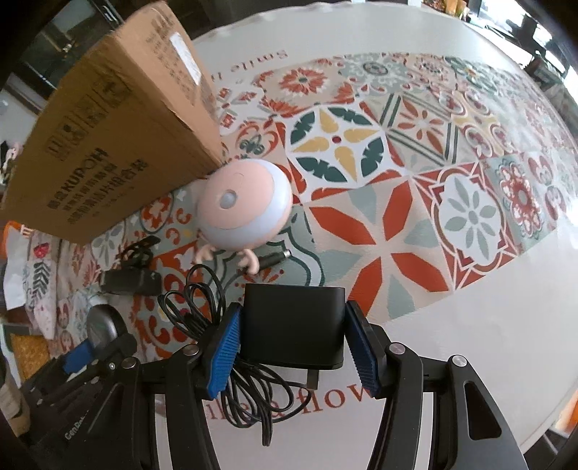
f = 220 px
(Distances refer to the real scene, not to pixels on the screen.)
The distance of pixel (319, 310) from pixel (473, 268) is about 13.3 centimeters.
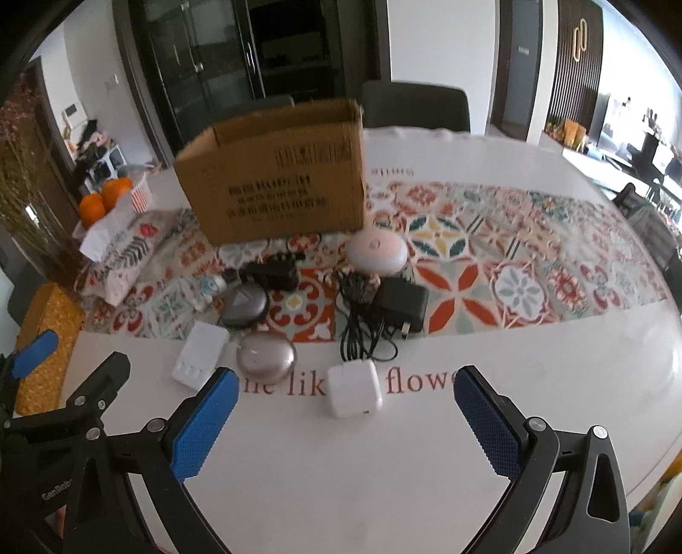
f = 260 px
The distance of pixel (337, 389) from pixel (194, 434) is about 14.6 centimeters.
